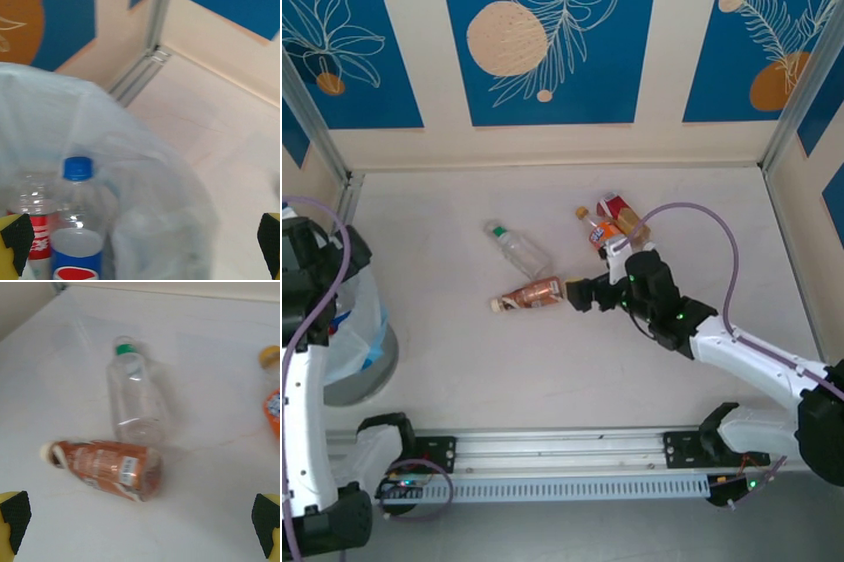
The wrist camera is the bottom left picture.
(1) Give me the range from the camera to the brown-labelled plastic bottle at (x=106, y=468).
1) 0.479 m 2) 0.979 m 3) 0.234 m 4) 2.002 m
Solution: 3)
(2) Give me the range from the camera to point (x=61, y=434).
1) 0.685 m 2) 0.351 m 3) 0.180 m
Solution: 2)
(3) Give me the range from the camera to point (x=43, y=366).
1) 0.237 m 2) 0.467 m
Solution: 2)
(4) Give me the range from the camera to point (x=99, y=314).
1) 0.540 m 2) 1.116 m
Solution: 1)
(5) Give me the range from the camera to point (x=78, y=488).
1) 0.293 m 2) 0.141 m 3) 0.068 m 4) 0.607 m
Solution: 1)
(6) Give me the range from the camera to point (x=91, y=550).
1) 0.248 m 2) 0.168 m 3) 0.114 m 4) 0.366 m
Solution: 1)
